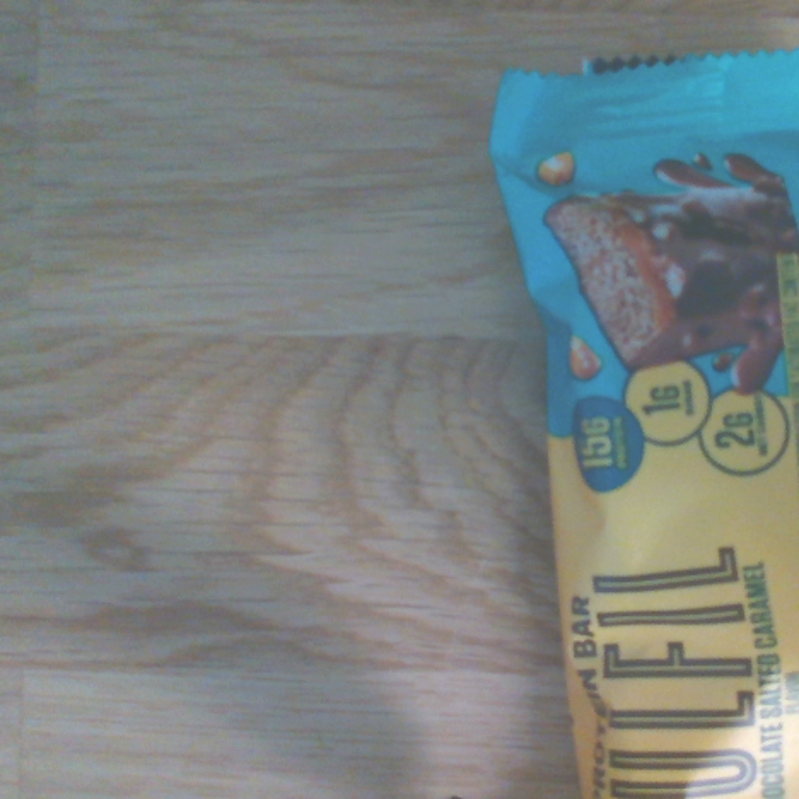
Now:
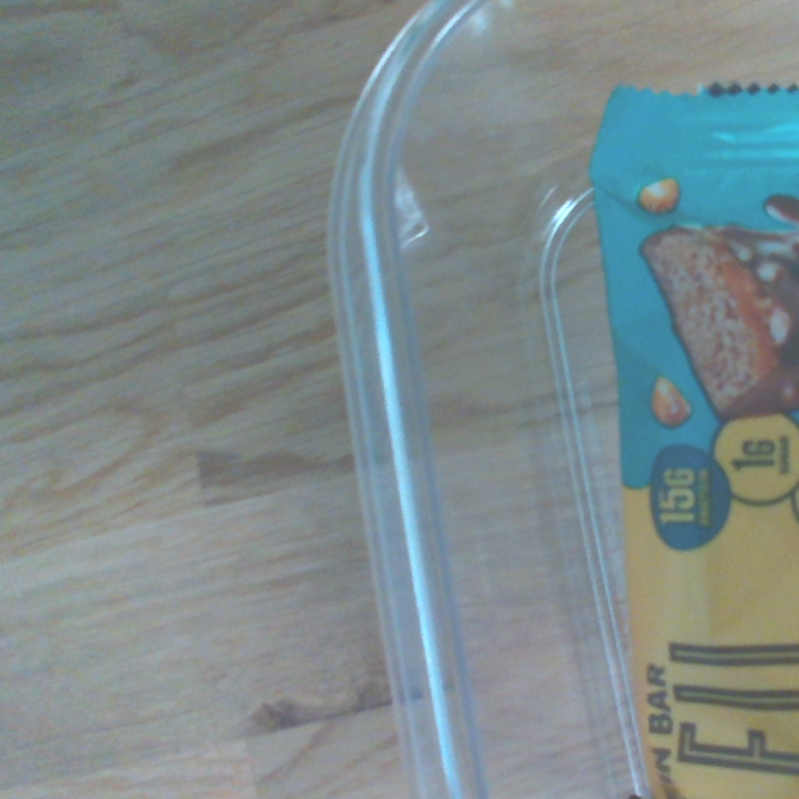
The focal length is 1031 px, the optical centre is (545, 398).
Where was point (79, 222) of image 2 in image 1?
out of view
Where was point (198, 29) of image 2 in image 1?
out of view
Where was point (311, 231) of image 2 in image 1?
out of view
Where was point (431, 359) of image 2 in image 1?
out of view
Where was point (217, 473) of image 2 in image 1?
out of view
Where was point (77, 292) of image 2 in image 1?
out of view
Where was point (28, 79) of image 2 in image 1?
out of view
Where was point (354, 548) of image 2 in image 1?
out of view
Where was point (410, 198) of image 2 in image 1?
out of view
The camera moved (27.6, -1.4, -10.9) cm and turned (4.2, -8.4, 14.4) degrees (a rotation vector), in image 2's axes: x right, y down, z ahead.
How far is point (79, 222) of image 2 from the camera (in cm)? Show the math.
In image 1: out of view, so can't triangulate
Depth ≈ 26.4 cm
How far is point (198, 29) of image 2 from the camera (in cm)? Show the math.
In image 1: out of view, so can't triangulate
Depth ≈ 26.3 cm
